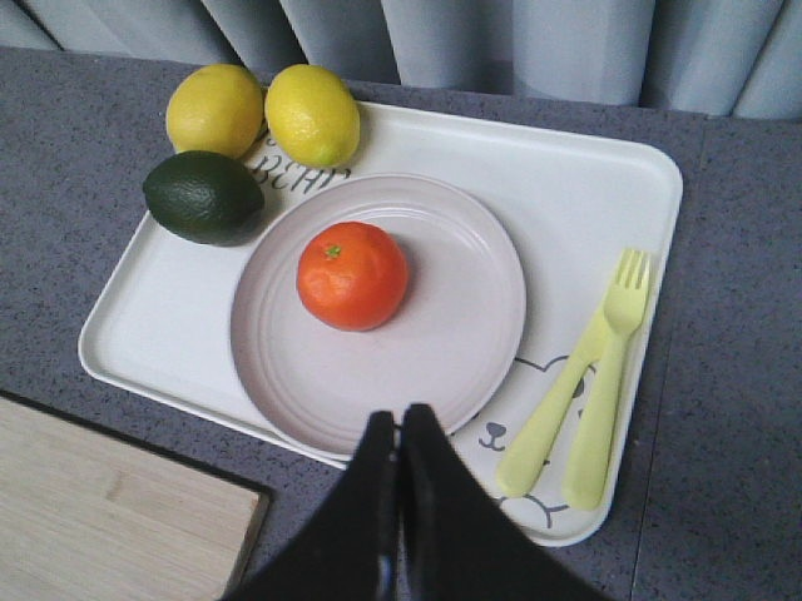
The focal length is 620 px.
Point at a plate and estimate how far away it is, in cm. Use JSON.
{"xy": [316, 378], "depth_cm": 40.9}
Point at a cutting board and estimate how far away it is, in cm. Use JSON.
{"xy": [107, 520], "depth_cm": 38.7}
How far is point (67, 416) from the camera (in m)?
0.44
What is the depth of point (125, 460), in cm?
40.0
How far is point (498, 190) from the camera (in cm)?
43.8
